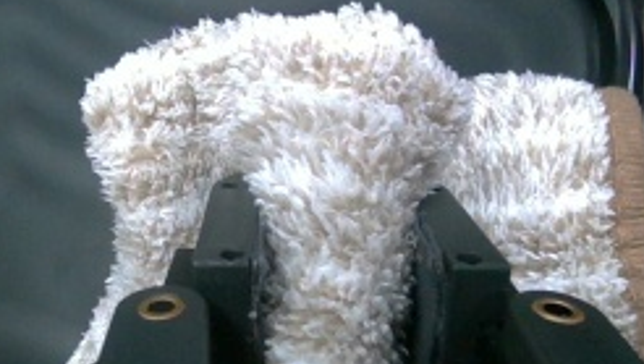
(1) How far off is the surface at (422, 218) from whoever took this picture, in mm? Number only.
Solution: 91
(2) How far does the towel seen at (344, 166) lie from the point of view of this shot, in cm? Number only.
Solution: 9.3
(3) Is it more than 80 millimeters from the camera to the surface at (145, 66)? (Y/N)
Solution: Y
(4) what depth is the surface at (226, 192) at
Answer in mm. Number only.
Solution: 95
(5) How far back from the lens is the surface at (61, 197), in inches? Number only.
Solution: 6.8
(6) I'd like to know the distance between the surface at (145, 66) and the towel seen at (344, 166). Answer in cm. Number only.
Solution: 4.6
